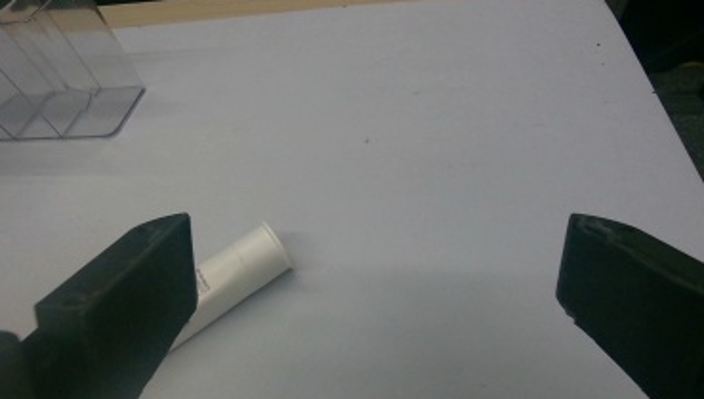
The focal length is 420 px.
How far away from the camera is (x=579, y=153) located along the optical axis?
22.1cm

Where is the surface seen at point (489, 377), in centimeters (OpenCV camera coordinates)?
(5.2, 6.8, 15.8)

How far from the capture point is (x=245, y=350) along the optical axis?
17.6 cm

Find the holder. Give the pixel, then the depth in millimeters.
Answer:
[39, 63], 261 millimeters

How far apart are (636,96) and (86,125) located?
0.364m

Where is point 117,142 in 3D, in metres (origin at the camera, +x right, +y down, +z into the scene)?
(-0.162, -0.040, 0.280)

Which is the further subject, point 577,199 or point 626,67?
point 626,67

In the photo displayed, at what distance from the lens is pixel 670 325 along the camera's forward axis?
0.223 ft

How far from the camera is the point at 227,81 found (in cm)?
30.8

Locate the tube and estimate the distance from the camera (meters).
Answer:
(239, 272), 0.177 meters

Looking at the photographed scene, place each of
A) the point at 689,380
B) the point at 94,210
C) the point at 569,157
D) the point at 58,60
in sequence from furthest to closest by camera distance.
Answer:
the point at 58,60 > the point at 94,210 > the point at 569,157 > the point at 689,380

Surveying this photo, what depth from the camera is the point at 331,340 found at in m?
0.174

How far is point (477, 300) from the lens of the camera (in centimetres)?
17.8

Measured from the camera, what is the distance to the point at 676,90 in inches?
45.93

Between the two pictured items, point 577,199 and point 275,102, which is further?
point 275,102

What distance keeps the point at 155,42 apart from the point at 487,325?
35.8cm

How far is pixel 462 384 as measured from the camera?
0.158m

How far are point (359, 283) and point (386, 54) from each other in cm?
18.3

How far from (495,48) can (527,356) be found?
0.686ft
